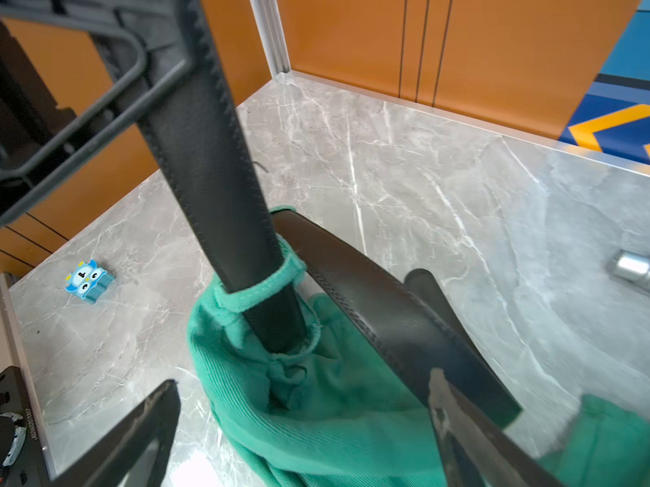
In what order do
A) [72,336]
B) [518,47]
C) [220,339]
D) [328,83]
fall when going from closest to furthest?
[220,339], [72,336], [518,47], [328,83]

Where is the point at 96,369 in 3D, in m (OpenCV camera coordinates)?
(-0.303, 0.156, 0.343)

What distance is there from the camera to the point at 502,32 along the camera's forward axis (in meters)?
0.404

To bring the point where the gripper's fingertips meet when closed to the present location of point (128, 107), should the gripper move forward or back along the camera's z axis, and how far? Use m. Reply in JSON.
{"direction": "back", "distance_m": 0.017}

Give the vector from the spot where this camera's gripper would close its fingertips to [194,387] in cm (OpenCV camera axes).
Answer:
(-14.8, 10.9, 21.8)

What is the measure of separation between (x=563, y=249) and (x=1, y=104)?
0.464 metres

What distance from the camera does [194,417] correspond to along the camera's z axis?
298mm

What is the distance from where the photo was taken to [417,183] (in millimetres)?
425

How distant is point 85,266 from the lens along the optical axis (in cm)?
41.5

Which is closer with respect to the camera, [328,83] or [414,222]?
[414,222]

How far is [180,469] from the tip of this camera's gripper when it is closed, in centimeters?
28.4

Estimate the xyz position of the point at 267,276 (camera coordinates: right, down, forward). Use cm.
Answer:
(-3.1, 1.7, 14.5)

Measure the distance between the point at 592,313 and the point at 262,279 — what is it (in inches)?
13.67

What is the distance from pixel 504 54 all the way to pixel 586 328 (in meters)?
0.362

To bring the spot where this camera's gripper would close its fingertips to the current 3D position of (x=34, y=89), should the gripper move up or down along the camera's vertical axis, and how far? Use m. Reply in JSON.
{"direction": "up", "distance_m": 0.099}

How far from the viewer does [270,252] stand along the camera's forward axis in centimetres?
13.9

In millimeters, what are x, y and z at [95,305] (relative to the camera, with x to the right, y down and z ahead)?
(-351, 88, 394)

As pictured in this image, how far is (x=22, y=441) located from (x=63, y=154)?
17.15 inches

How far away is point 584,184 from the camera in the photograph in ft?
1.256

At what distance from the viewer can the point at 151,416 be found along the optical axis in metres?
0.075

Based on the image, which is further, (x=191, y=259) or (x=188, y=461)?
(x=191, y=259)

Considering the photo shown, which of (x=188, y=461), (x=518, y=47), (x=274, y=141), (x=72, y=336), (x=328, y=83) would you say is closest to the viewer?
(x=188, y=461)

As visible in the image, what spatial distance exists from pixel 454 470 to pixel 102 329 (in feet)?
1.512

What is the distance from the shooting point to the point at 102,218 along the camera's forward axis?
0.495 meters

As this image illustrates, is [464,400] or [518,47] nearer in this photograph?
[464,400]

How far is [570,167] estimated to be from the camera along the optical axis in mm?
401

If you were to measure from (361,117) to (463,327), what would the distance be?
0.388 metres
